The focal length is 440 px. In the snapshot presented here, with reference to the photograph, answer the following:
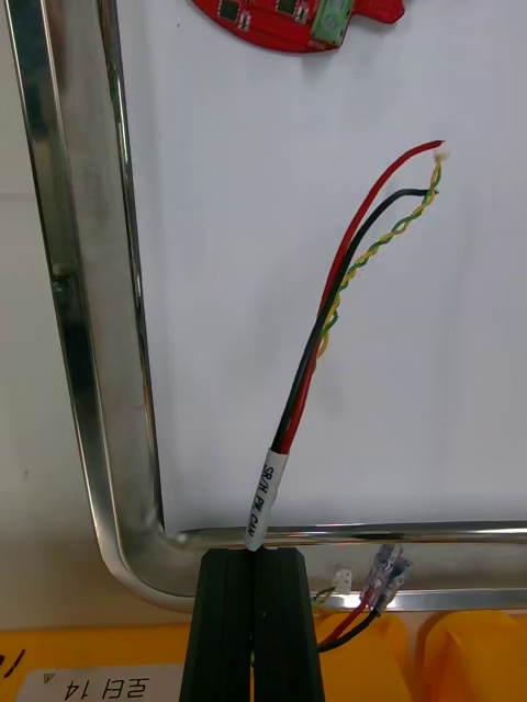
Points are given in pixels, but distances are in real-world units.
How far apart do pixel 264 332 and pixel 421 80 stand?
10.7 centimetres

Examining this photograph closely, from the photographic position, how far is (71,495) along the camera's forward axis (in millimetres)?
210

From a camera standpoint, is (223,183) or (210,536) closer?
(223,183)

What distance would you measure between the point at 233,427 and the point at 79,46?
0.488 feet

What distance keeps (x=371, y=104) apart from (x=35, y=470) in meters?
0.212

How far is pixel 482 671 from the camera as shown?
20.8 centimetres

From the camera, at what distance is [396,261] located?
0.170m

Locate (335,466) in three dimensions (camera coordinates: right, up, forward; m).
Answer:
(0.037, -0.054, 0.200)

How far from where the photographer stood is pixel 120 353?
167mm

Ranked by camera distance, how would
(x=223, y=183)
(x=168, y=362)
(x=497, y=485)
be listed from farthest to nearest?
(x=497, y=485) → (x=168, y=362) → (x=223, y=183)

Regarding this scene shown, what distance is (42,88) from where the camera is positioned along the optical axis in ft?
0.411

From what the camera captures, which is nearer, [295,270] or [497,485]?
[295,270]

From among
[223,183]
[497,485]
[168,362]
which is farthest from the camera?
[497,485]

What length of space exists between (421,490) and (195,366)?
0.399 feet

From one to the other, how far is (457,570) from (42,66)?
248 millimetres

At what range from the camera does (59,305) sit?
146 mm

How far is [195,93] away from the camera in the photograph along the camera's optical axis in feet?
0.495

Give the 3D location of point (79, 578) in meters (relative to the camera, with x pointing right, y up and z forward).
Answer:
(-0.092, -0.121, 0.227)

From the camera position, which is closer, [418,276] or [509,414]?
[418,276]

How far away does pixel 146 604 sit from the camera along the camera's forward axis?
0.761 ft

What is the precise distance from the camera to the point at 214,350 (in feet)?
0.596

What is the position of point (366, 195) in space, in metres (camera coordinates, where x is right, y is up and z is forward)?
(0.042, 0.058, 0.162)

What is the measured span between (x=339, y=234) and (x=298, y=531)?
139 mm
